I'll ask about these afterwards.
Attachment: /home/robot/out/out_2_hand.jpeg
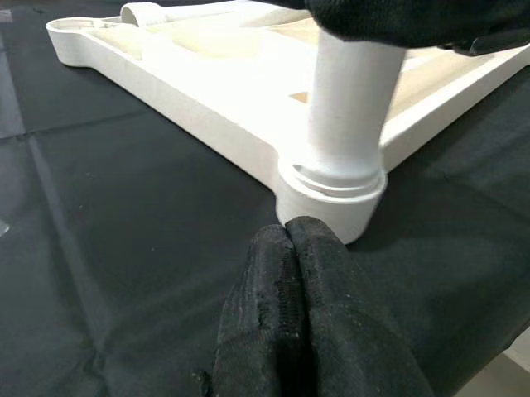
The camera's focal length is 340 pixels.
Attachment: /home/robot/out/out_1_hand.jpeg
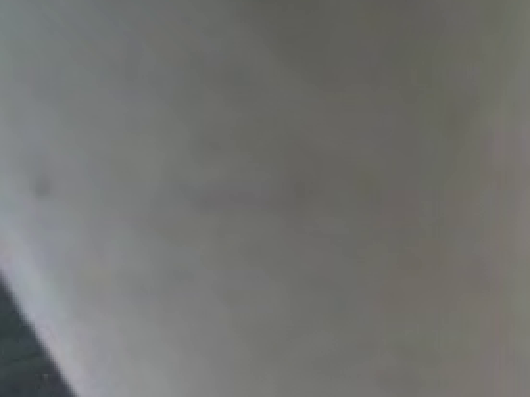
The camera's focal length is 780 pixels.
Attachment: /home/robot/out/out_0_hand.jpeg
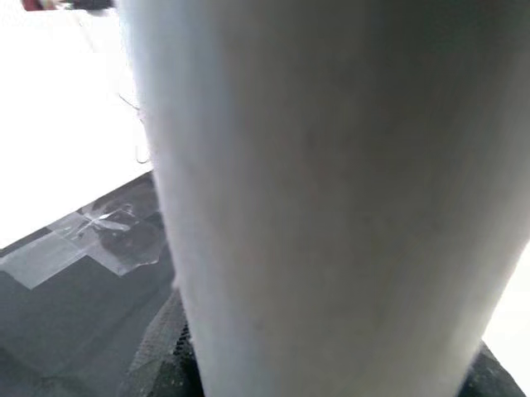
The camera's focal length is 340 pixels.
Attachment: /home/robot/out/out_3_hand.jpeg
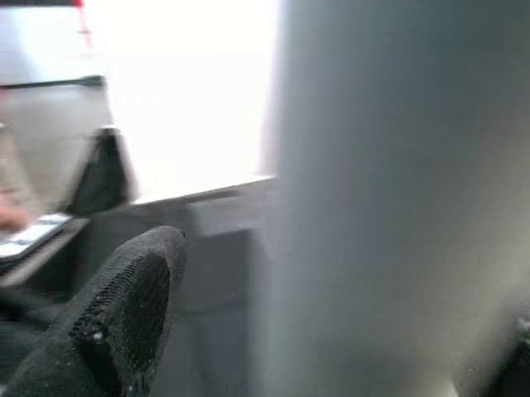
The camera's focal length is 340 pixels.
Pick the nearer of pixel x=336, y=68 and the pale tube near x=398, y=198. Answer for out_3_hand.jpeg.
It looks like the pale tube near x=398, y=198 is nearer.
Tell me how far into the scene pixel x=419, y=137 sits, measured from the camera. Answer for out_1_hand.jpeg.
About 3.9 cm.
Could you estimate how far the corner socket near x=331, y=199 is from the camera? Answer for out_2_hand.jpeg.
I'd say 15.4 cm.
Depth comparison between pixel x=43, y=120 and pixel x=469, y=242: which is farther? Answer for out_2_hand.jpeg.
Pixel x=43, y=120 is deeper.
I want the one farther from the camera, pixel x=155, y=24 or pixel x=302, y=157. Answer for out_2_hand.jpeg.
I think pixel x=155, y=24.
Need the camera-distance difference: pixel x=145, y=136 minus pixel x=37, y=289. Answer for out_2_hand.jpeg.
Around 10.3 cm deeper.
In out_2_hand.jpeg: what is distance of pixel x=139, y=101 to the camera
Around 28.8 cm.
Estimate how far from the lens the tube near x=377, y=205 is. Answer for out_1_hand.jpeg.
Somewhere near 4.1 cm.
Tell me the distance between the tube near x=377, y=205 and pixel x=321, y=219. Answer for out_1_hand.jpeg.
It comes to 0.3 cm.
